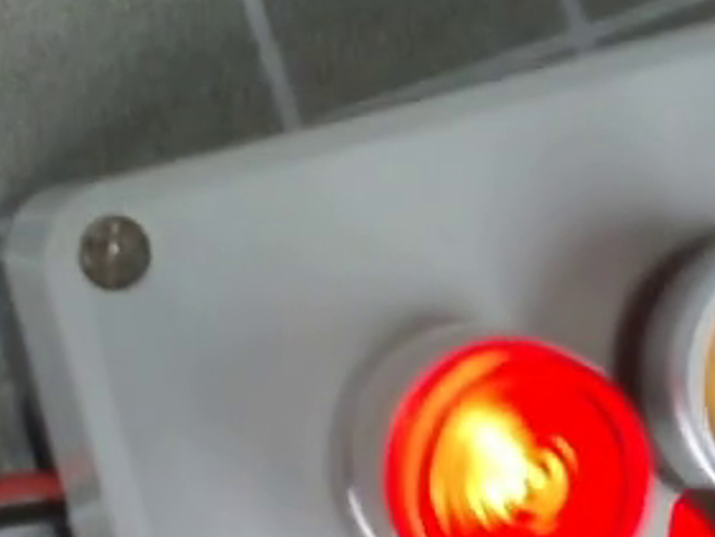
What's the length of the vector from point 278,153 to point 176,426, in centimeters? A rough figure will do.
3 cm.

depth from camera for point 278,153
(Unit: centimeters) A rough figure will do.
15 cm.

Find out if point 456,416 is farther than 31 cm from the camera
No.

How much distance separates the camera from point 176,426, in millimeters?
146 mm.

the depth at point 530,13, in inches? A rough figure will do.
9 in.

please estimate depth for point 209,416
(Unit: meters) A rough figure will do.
0.15 m.

